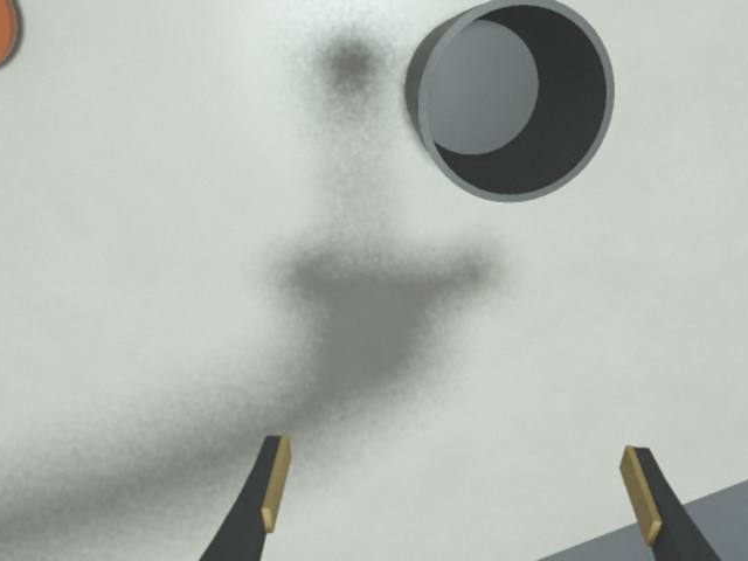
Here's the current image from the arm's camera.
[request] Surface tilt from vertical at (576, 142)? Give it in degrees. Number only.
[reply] 1
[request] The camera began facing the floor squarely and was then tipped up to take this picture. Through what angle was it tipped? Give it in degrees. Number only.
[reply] 21
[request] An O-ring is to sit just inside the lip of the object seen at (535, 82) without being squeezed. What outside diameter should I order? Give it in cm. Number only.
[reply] 7.6
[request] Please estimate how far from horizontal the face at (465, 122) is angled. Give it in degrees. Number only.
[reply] 0
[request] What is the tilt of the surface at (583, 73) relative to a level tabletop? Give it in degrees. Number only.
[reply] 89
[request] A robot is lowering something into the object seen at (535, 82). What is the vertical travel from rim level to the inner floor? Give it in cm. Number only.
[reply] 9.1
